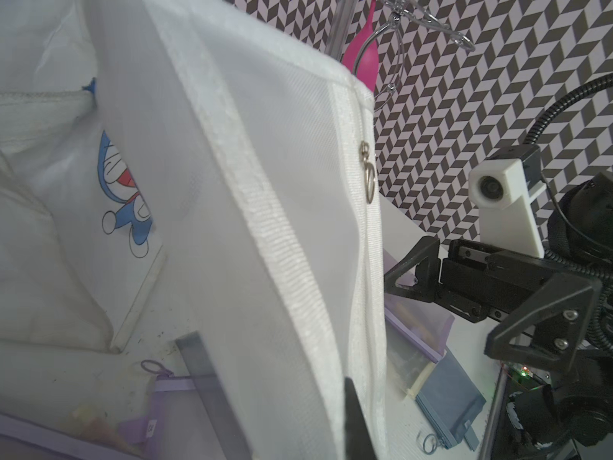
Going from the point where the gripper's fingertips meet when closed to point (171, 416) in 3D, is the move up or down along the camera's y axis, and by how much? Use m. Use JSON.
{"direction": "down", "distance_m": 0.121}

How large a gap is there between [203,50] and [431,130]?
2.180ft

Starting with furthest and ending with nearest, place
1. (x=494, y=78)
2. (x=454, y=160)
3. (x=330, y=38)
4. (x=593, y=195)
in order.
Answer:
(x=330, y=38)
(x=454, y=160)
(x=494, y=78)
(x=593, y=195)

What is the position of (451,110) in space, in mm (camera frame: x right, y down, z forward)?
(324, -249, 574)

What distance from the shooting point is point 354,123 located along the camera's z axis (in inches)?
4.57

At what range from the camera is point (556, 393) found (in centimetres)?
29.6

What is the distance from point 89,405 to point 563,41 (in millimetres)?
794

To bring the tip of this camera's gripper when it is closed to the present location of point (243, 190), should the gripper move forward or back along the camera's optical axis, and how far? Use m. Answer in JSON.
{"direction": "back", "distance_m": 0.033}

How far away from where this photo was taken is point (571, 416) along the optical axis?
0.907ft

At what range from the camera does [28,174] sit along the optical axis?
17.6 cm

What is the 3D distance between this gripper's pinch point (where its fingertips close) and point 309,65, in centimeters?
11.5

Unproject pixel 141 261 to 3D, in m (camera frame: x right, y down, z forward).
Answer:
(-0.208, 0.039, 0.333)

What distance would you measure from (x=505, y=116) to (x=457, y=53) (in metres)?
0.156

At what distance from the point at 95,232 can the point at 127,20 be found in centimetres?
24.5

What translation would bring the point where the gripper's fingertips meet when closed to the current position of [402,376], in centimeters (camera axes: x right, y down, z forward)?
(13.5, 14.4, 26.6)

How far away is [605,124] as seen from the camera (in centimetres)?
42.2

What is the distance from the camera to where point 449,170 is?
61.6 centimetres

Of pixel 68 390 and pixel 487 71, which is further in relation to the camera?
pixel 487 71

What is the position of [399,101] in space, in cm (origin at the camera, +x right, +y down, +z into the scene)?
(23.4, -29.8, 64.3)

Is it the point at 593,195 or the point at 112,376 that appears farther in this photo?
the point at 112,376

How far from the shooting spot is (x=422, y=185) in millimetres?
673

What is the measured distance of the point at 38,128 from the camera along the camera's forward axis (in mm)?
157

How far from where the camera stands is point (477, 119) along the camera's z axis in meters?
0.545

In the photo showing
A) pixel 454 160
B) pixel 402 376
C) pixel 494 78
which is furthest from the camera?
pixel 454 160

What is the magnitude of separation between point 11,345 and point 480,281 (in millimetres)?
455

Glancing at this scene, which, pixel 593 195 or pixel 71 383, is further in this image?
pixel 71 383

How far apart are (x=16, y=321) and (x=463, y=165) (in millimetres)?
769
